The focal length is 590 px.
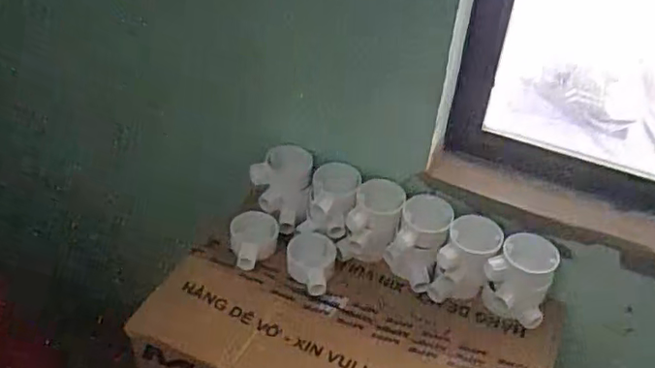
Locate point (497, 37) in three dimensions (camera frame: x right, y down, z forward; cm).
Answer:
(22.7, -19.6, 78.5)

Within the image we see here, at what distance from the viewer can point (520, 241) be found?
72.5 centimetres

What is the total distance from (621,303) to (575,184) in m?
0.159

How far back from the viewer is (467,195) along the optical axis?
758 millimetres

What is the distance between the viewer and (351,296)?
77.2cm

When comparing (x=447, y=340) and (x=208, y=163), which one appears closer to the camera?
(x=447, y=340)

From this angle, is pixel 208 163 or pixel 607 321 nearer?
pixel 607 321

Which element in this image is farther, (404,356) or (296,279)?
(296,279)

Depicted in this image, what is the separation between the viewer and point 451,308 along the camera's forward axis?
2.516ft

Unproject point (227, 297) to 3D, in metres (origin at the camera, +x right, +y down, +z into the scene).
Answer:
(-0.128, 0.145, 0.750)

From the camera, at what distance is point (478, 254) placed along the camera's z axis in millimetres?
717

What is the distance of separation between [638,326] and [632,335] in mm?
16

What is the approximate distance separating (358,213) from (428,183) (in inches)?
3.93

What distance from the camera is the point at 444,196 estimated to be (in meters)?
0.768

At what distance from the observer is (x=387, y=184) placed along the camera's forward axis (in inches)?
31.04

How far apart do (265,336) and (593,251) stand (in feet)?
1.354

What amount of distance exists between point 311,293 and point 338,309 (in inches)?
1.61

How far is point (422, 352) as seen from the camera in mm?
711

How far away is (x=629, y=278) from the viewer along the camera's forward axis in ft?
2.338

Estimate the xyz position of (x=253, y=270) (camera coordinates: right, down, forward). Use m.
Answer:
(-0.098, 0.115, 0.778)

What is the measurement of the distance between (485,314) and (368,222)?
0.190 m
